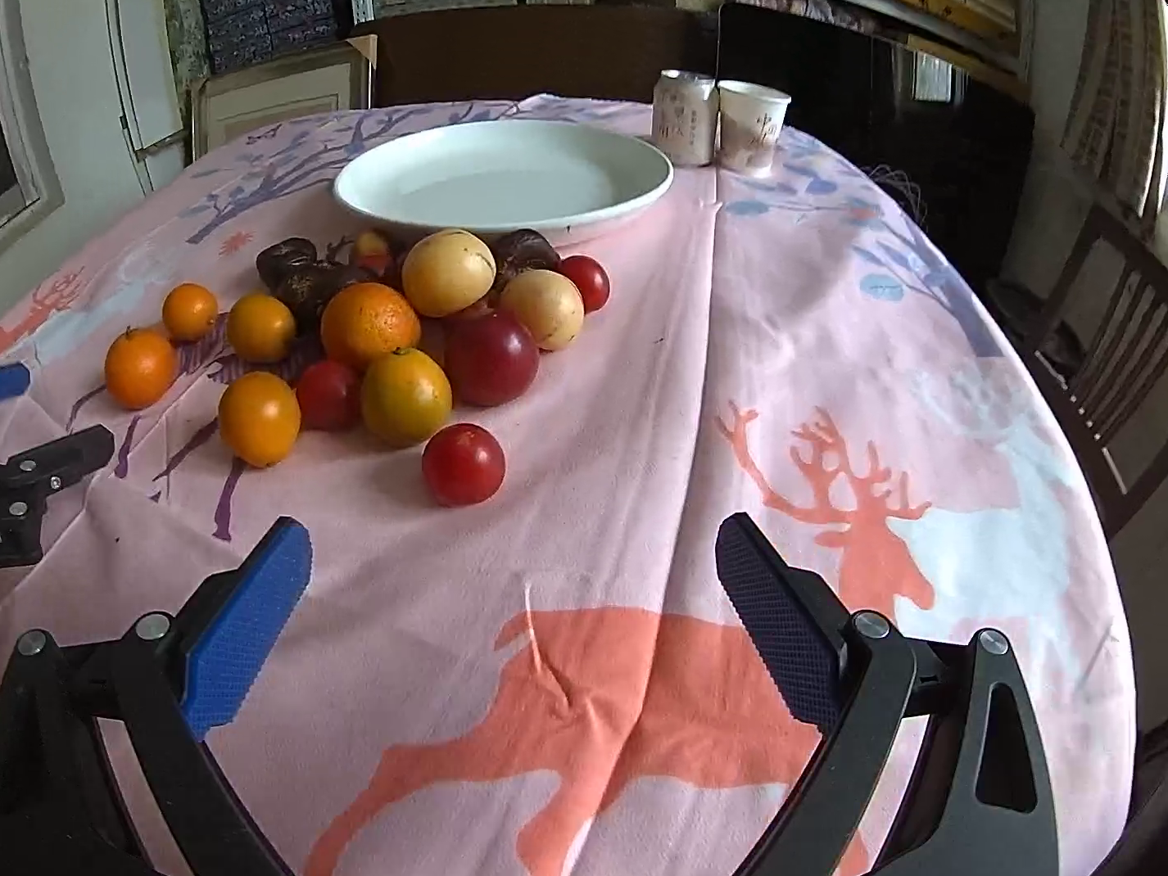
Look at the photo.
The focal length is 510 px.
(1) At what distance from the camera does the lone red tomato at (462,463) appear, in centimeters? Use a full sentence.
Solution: The z-distance from the camera to the lone red tomato at (462,463) is 16.9 centimeters.
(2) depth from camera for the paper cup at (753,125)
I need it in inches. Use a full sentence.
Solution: From the viewpoint of this photo, the paper cup at (753,125) is 15.2 inches away.
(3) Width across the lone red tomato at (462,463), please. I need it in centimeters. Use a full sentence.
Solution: The width of the lone red tomato at (462,463) is 3.0 centimeters.
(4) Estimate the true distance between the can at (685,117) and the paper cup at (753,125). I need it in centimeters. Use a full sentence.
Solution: The distance separating the can at (685,117) and the paper cup at (753,125) is roughly 6.4 centimeters.
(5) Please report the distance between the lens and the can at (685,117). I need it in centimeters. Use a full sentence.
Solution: The can at (685,117) lies at roughly 40.4 centimeters from the camera.
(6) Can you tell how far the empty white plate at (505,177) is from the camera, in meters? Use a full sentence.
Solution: The empty white plate at (505,177) is at a depth of 0.404 meters.
